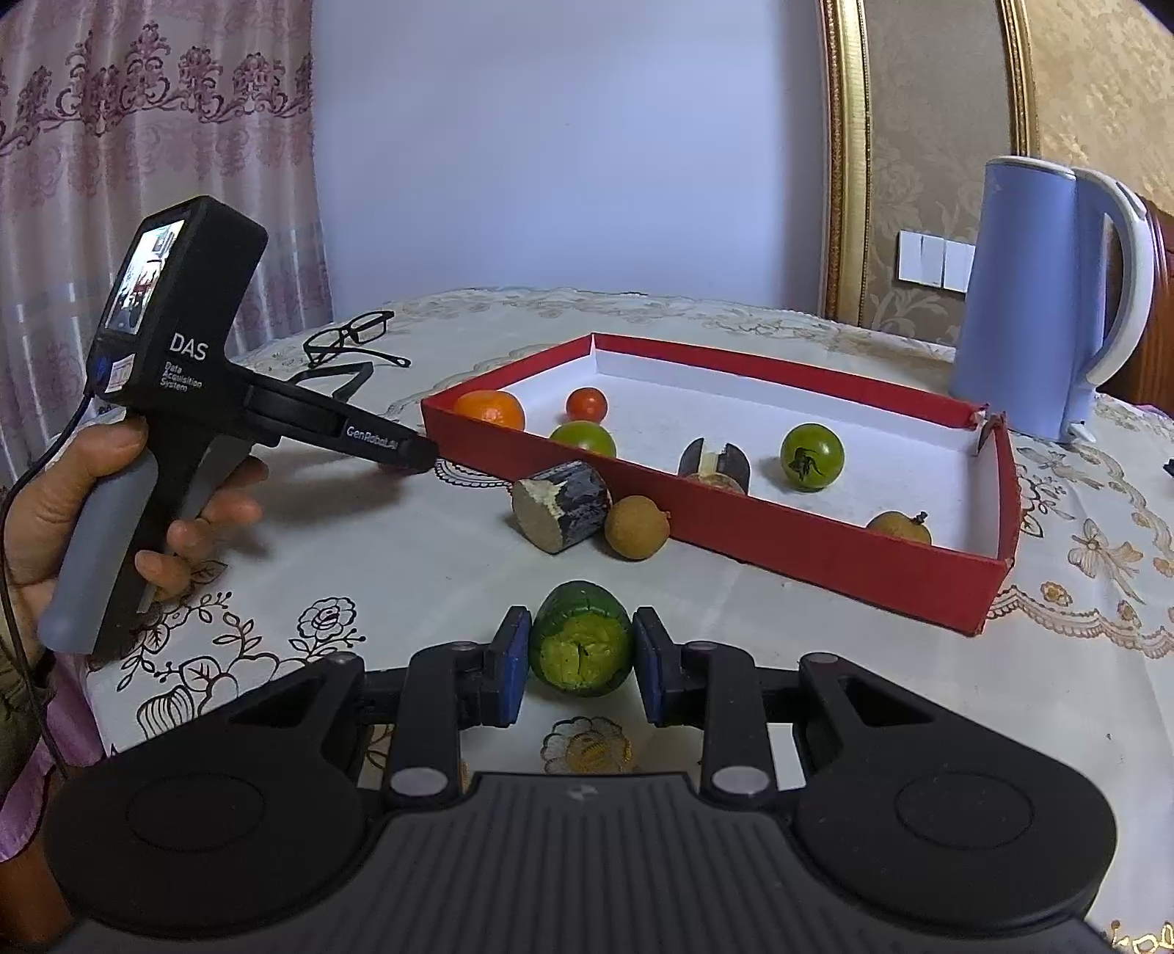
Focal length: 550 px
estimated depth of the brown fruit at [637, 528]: 225 millimetres
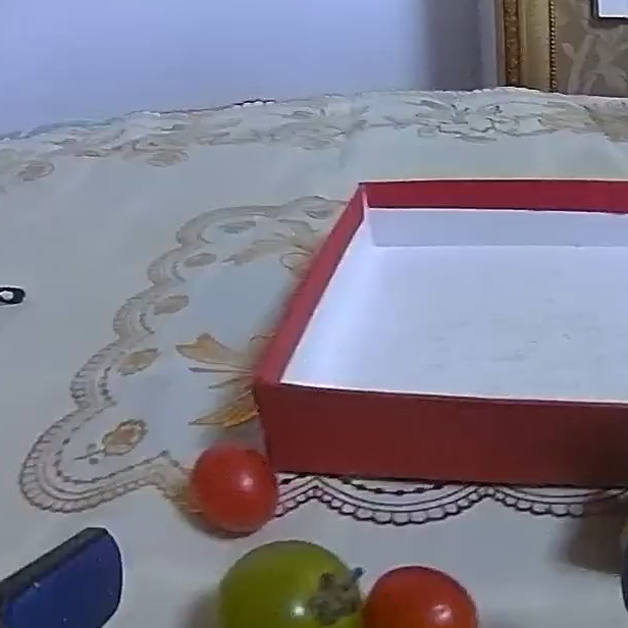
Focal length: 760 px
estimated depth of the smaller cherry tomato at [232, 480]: 217 millimetres
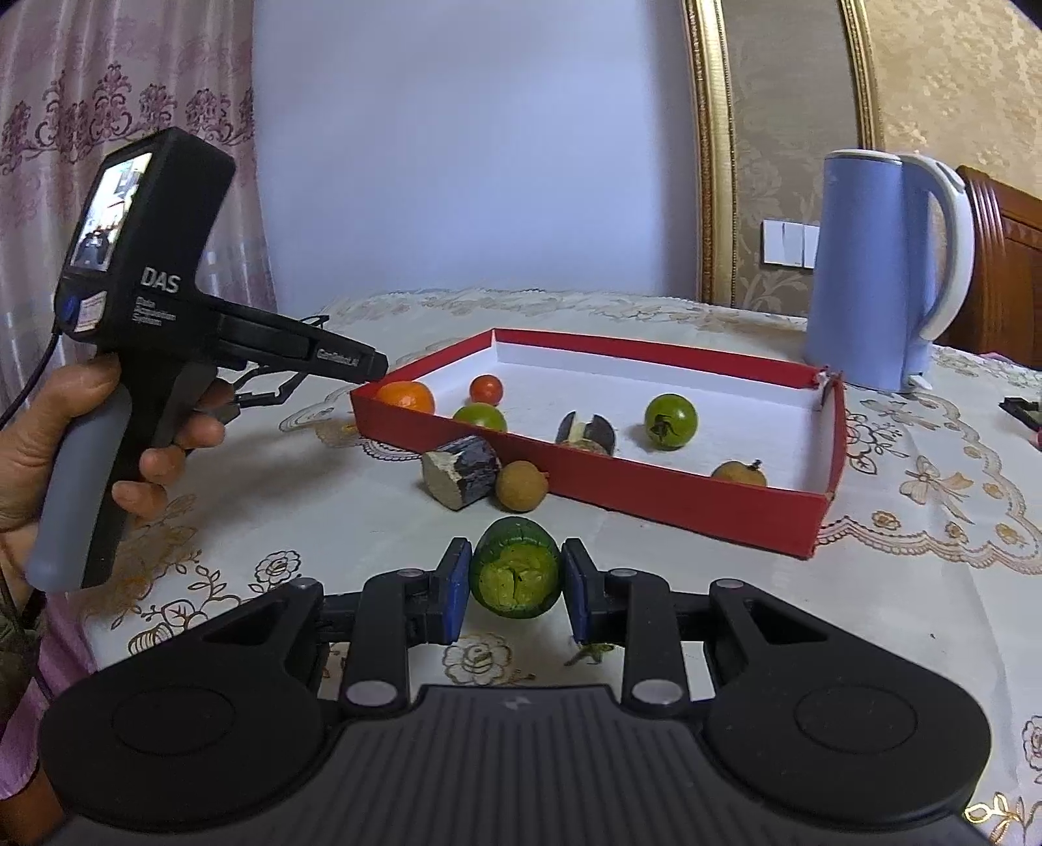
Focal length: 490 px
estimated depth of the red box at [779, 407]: 344 millimetres
